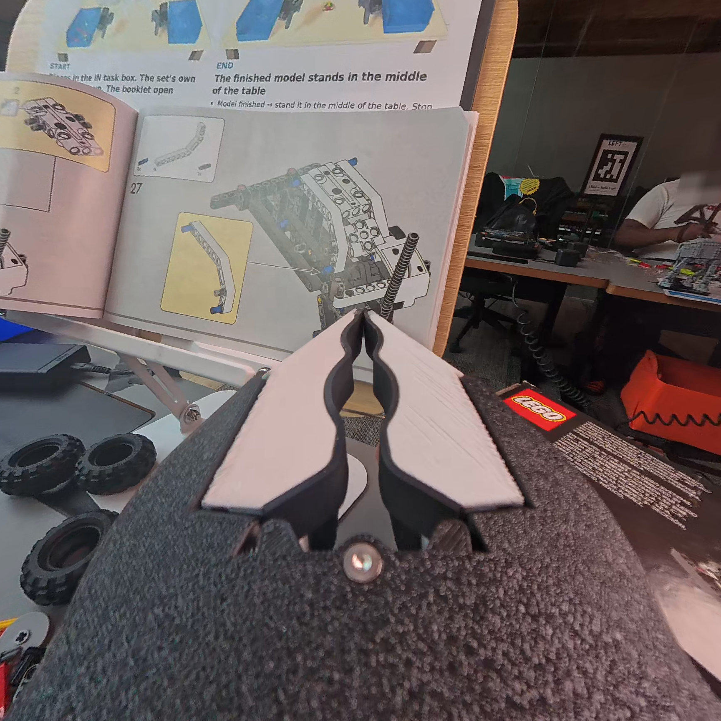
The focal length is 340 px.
Prompt: Along the viewing direction, how far away is the spot at pixel column 122, row 398? A rough figure will do. Write numbers in words.
Response: forty-one centimetres

Prompt: Can you tell how far the spot at pixel column 634, row 491 is from the camera? A rough figure will do. Write numbers in words.
Response: fourteen centimetres

Prompt: between the spot at pixel column 230, row 99 and the spot at pixel column 223, row 465 which is further from camera
Response: the spot at pixel column 230, row 99

Prompt: Under 170 centimetres from the camera, the spot at pixel column 487, row 319? True or false?
Response: false

Prompt: What's the camera's distance to the spot at pixel column 541, row 218? A rough figure will do. Write numbers in words.
Response: one hundred ninety-four centimetres

